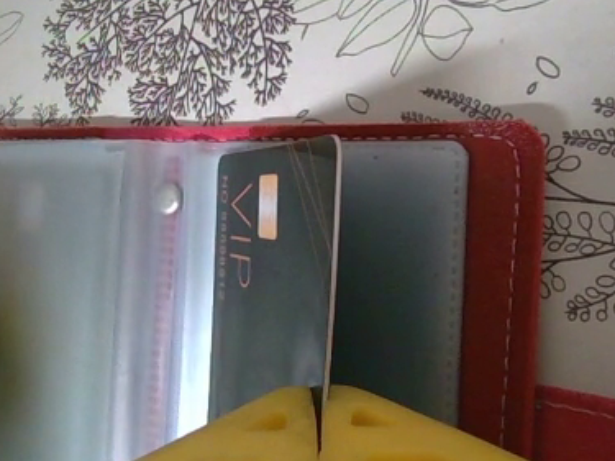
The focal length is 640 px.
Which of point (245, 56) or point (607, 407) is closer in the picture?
point (607, 407)

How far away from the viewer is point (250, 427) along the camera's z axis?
0.265 ft

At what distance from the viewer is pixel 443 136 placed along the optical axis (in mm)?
108

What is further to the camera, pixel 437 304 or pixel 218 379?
pixel 218 379

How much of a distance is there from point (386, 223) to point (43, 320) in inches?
3.46

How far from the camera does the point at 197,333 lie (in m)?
0.129

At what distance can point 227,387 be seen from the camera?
0.404 ft

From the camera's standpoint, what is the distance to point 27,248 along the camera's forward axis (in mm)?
153

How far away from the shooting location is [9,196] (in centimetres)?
15.7

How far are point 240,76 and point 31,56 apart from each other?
0.241 feet

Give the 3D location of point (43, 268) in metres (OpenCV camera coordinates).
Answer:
(-0.061, 0.009, 0.150)

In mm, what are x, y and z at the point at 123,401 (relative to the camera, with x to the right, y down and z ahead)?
(-39, 36, 139)

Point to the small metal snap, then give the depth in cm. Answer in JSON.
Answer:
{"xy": [168, 200], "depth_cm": 13.5}

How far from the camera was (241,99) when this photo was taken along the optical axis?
0.438 feet

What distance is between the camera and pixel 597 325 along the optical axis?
98mm

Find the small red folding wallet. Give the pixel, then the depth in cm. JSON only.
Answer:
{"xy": [510, 258], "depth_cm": 10.0}

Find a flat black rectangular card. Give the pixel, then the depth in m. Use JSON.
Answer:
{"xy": [273, 274], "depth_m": 0.112}

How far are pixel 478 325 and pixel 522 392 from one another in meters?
0.012

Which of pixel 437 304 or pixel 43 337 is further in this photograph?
pixel 43 337

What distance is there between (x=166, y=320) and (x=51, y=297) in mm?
33
